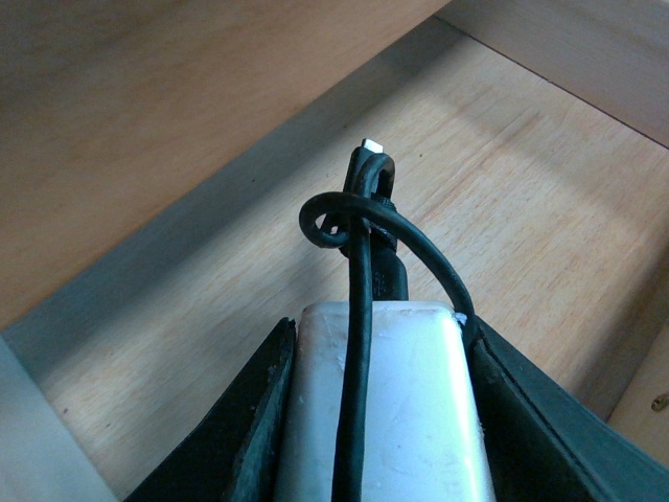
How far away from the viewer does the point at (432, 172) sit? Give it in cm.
~24.1 cm
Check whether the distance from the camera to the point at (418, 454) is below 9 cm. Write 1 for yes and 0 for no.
1
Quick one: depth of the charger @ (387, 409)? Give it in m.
~0.076 m
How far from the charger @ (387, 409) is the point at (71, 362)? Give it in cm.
~18.4 cm
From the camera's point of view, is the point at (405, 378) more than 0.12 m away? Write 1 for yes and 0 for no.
0
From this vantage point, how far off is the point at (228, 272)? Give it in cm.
~22.9 cm
